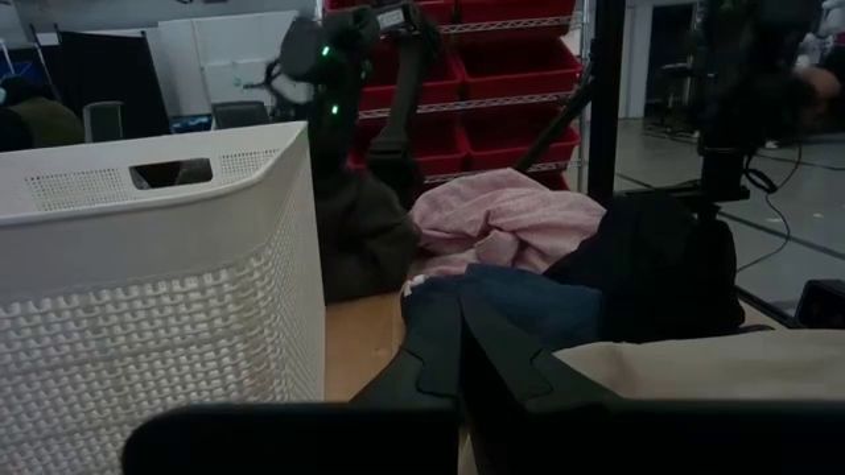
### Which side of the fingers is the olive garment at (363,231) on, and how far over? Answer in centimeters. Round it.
9 cm to the left

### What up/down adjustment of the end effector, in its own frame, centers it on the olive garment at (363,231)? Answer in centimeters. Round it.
11 cm down

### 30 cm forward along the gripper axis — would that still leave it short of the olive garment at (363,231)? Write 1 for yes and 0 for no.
1

